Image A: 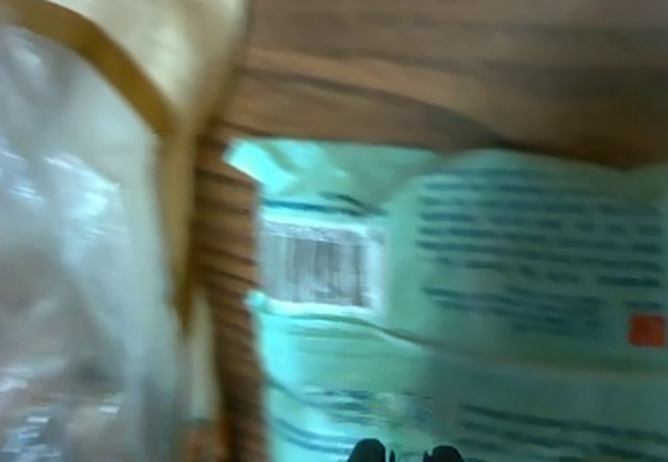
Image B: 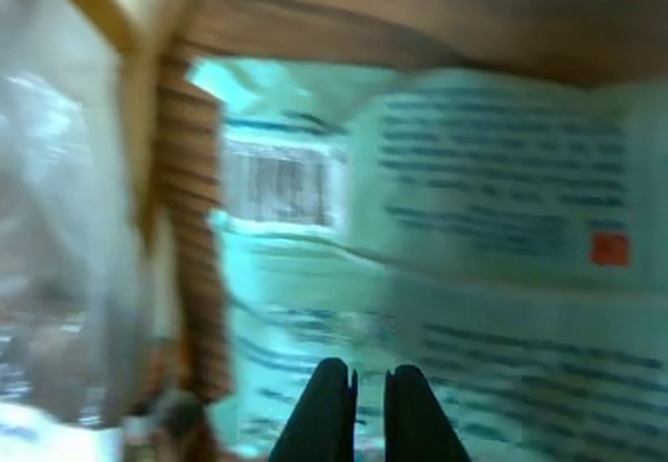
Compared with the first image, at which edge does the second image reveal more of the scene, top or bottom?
Bottom

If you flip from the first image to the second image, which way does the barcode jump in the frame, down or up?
Up

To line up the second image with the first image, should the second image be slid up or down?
Down

